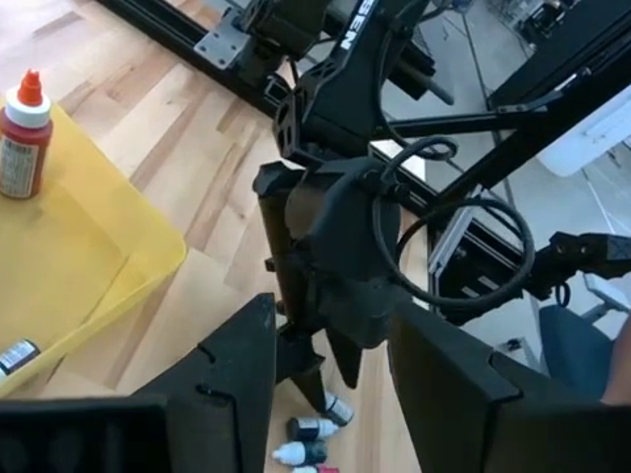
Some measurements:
how far apart point x=217, y=183 and point x=501, y=338
(Unit: m)
Answer:
2.08
Figure out whether point x=217, y=183 or point x=571, y=256 is nearer the camera.
Answer:
point x=217, y=183
what depth is point x=197, y=133 at
(Unit: m)
Answer:
0.52
